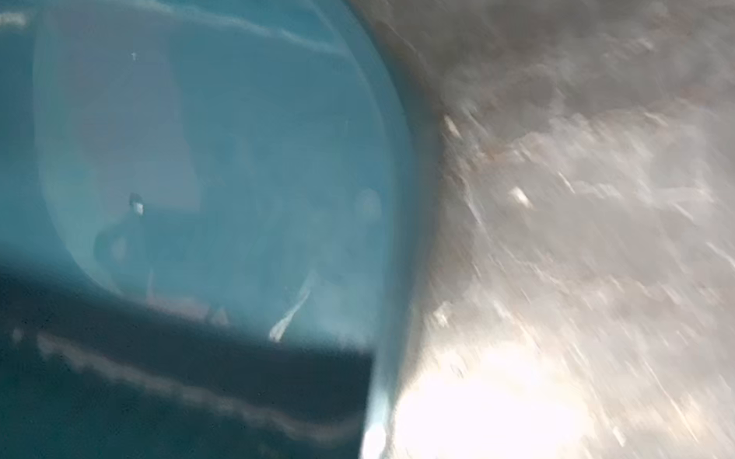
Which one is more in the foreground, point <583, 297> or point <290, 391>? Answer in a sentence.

Of point <290, 391> and point <583, 297>, the one nearer the lens is point <583, 297>.

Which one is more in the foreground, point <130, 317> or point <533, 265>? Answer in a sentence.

Of point <533, 265> and point <130, 317>, the one nearer the lens is point <533, 265>.

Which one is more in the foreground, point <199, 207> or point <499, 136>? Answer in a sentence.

Of point <499, 136> and point <199, 207>, the one nearer the lens is point <499, 136>.

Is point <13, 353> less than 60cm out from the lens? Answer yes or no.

yes

